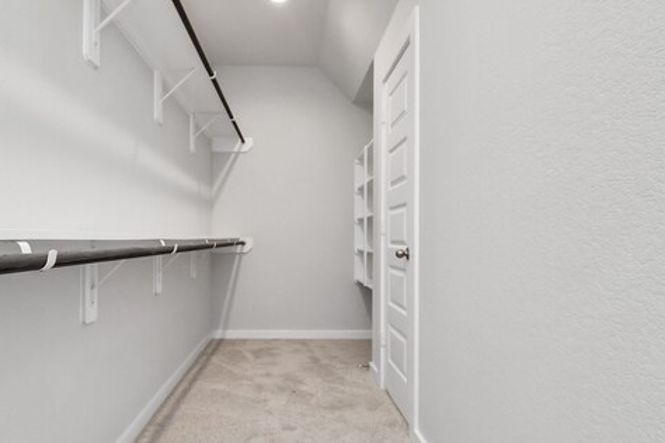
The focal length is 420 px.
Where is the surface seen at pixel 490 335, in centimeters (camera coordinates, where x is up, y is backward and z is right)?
(-31, -118, 42)

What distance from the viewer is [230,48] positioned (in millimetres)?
3429

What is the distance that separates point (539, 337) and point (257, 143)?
3.14 meters

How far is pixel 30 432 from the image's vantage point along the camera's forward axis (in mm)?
1014

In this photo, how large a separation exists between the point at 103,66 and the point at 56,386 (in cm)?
107

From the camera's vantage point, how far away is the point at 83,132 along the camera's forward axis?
1305 millimetres

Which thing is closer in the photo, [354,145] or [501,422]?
[501,422]

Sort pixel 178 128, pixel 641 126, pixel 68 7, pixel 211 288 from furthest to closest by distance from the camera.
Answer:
1. pixel 211 288
2. pixel 178 128
3. pixel 68 7
4. pixel 641 126

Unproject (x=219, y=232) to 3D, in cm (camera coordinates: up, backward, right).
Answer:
(-9, -366, -102)

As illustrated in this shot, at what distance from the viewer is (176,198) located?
2.48 meters

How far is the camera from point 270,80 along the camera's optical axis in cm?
377

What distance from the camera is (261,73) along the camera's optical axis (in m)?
3.76

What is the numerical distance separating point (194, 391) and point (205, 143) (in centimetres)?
194

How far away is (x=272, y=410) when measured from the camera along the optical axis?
2.14 m

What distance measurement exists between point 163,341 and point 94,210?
1.07 m

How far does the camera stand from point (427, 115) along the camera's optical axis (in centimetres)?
173

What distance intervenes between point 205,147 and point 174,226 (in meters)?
1.13

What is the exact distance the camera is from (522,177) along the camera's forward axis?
103cm

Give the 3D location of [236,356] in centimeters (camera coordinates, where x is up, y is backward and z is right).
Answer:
(-102, -309, -73)

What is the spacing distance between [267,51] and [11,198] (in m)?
2.88

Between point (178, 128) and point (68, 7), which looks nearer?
point (68, 7)

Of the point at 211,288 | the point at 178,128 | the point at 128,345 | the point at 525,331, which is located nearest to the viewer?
the point at 525,331
